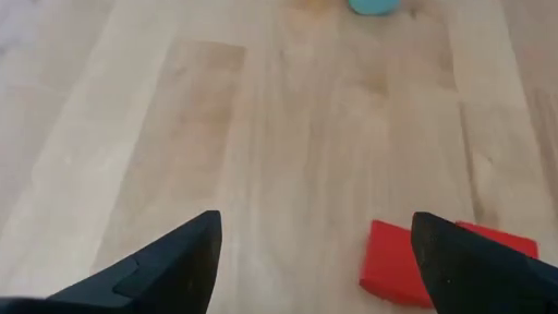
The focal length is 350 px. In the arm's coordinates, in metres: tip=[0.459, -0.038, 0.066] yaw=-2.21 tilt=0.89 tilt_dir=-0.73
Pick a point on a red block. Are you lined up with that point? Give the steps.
Red block: at (391, 278)
Where the gripper would land, going straight down: (290, 282)
Gap right in the image ≈ 0.041 m
Gap up in the image ≈ -0.002 m
Image right, in the arm's axes = (cos(yaw), sin(yaw)) = (cos(-2.21), sin(-2.21)) = (-0.597, -0.803)
Image up, in the arm's axes = (-sin(yaw), cos(yaw)) = (0.803, -0.597)
Move = gap right × image right + gap up × image up = 0.041 × (-0.597, -0.803) + (-0.002) × (0.803, -0.597) = (-0.026, -0.032) m
New position = tip + move = (0.459, -0.038) + (-0.026, -0.032) = (0.433, -0.070) m
Length of the move = √((-0.026)² + (-0.032)²) = 0.041 m
Lined up (within 0.02 m)? 0.041 ≥ 0.02, so no
